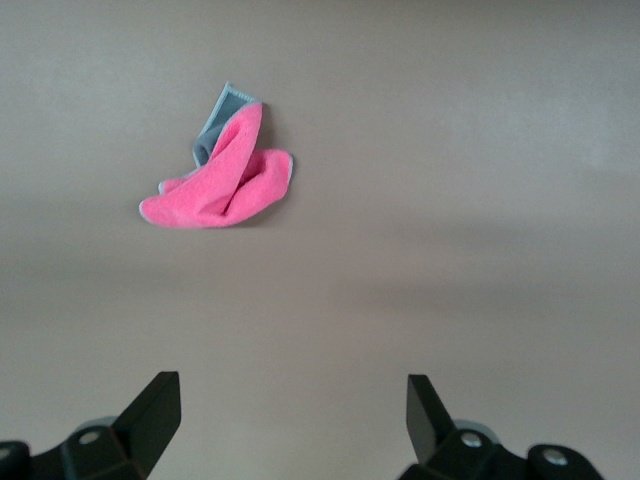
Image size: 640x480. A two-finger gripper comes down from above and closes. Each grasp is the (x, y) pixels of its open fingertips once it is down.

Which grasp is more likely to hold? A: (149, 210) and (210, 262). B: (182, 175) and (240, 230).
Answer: B

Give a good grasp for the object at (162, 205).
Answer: [[199, 162], [256, 222]]

